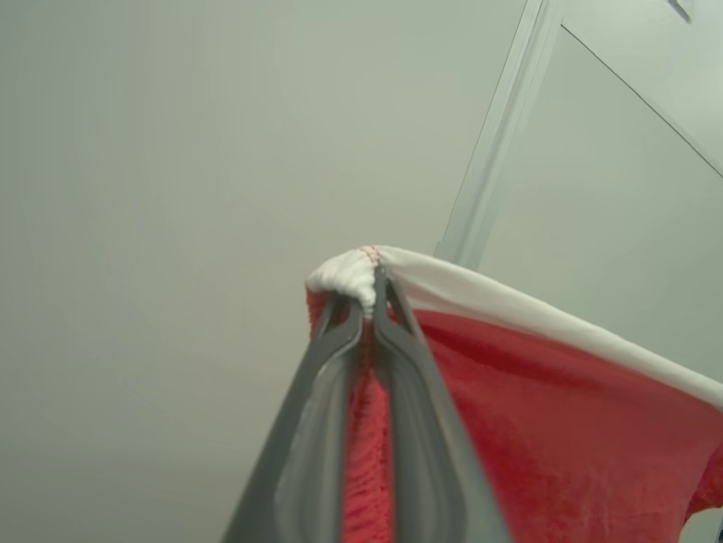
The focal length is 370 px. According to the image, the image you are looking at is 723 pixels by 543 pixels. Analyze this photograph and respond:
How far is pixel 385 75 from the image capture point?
1.489ft

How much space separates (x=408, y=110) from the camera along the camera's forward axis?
472 millimetres

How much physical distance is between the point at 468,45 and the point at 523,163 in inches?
7.45

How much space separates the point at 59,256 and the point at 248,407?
0.791 feet

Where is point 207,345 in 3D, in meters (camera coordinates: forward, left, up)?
(0.388, 0.164, -0.078)

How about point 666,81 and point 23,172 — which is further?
point 666,81

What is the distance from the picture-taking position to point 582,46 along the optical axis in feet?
1.899

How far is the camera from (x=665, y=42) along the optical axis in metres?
0.635

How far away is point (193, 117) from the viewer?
365 millimetres

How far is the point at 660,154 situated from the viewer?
68.4 centimetres

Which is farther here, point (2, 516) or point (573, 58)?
point (573, 58)

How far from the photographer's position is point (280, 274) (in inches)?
16.44

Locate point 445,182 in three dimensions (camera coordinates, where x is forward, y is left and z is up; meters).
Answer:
(0.505, -0.116, 0.123)

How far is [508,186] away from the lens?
1.810 ft

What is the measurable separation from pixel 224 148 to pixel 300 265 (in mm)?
151

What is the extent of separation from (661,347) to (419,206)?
64.3 centimetres

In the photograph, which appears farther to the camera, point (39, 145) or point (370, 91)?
point (370, 91)
